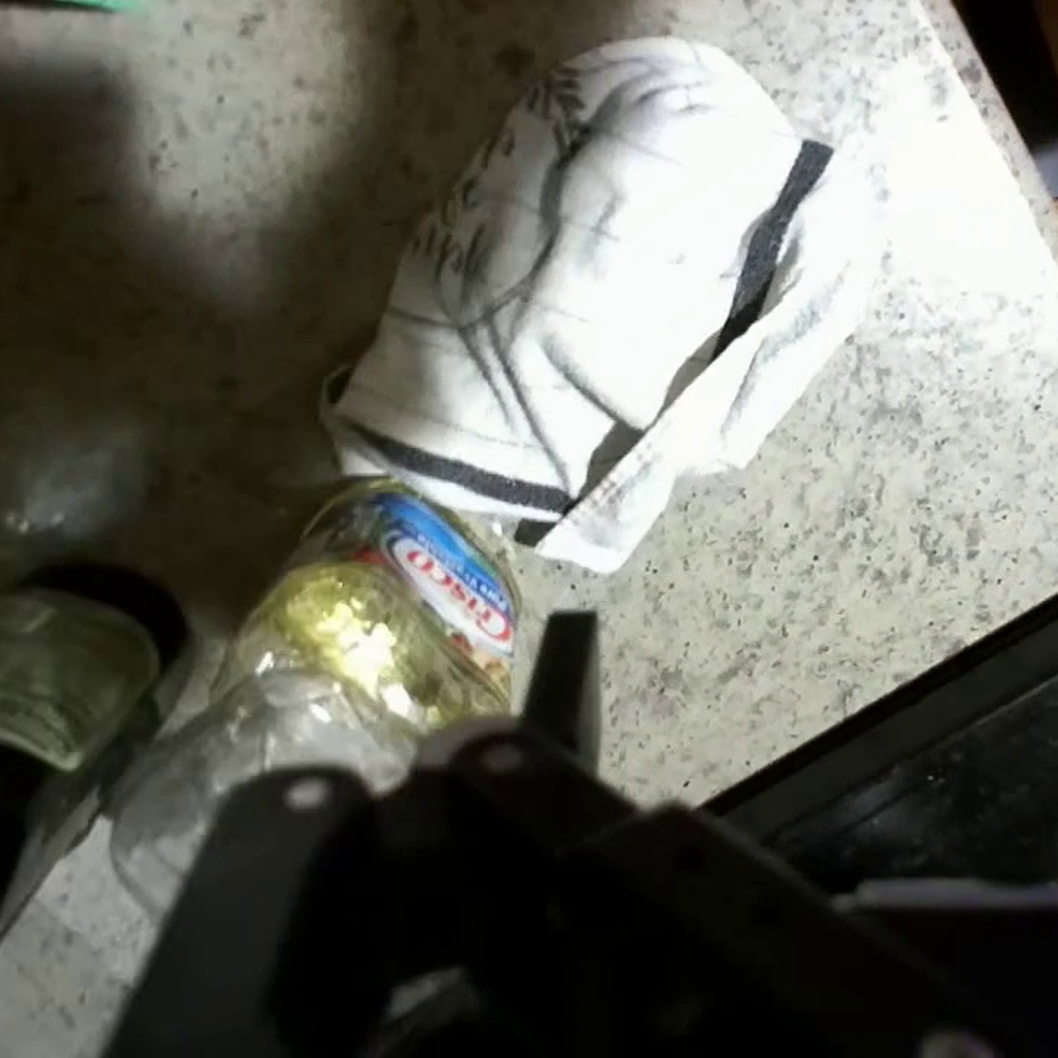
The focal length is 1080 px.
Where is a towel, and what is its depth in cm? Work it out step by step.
Pixel: (639, 266)
Opposite edges: (452, 508), (774, 103)
Size in the image = sqrt((774 - 452)**2 + (508 - 103)**2) = 517 px
True size ~ 21.3 cm
Depth = focal length * true size / size in the image = 1080 * 21.3 / 517 = 44.5 cm
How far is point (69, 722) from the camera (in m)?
0.39
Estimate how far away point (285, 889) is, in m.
0.09
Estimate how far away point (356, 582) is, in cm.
37.4
